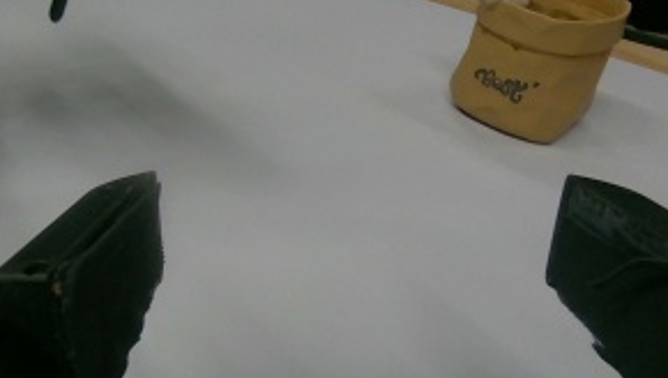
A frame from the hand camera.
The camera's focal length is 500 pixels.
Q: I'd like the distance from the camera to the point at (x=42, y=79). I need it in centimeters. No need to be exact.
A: 36
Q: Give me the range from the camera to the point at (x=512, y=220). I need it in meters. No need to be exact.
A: 0.26
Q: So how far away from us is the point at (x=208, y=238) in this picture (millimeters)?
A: 241
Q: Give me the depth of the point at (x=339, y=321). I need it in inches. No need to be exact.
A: 8
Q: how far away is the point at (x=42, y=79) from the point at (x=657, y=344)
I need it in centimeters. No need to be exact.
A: 41
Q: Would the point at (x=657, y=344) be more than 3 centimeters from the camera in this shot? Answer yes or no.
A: yes
